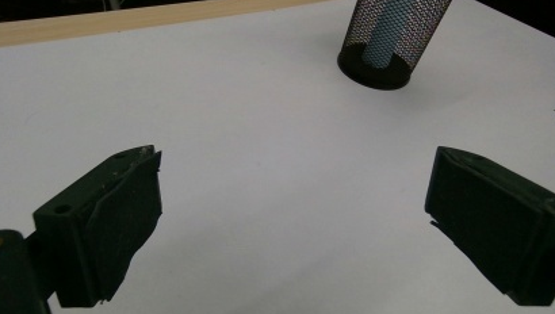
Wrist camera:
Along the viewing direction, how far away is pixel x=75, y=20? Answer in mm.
I'd say 362 mm.
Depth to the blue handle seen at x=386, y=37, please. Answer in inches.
The camera is 10.7 in from the blue handle seen at x=386, y=37.
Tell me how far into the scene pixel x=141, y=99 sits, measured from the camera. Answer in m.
Around 0.253 m.
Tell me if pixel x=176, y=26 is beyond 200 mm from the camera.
Yes
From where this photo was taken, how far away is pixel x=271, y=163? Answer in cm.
Its depth is about 22.5 cm.
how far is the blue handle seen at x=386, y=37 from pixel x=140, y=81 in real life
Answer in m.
~0.230 m
